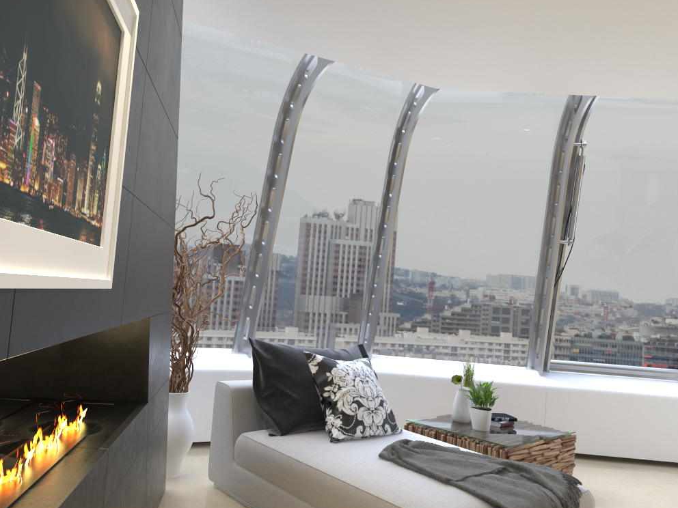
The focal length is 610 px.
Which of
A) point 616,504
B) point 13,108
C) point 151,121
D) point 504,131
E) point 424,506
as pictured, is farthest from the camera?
point 504,131

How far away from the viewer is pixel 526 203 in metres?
5.73

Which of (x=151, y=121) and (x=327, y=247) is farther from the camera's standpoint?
(x=327, y=247)

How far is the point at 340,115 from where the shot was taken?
5.34 metres

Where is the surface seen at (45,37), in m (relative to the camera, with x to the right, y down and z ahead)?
(-0.52, -0.39, 1.08)

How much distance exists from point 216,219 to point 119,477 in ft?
10.4

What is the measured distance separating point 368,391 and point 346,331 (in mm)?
2249

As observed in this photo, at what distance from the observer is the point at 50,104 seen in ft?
3.71

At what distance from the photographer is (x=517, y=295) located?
5922mm

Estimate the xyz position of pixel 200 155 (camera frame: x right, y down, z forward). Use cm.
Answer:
(-113, -81, 497)

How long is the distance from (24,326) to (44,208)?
0.22 m

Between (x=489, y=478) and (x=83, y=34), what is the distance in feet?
8.57

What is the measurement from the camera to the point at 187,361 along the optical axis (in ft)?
13.7

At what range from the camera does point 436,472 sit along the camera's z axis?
2938mm

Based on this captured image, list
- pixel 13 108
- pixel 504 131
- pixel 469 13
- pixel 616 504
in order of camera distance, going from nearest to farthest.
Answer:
pixel 13 108 → pixel 469 13 → pixel 616 504 → pixel 504 131

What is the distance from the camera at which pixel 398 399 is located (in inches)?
221

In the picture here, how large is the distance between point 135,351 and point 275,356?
52.7 inches

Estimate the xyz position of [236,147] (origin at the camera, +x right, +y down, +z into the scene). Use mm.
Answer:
(-861, -896, 5077)

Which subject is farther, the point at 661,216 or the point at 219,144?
the point at 661,216

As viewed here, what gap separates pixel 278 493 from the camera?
3347 mm

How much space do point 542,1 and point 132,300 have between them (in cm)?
250

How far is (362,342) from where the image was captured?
6137 millimetres

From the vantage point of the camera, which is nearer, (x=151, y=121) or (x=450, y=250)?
(x=151, y=121)
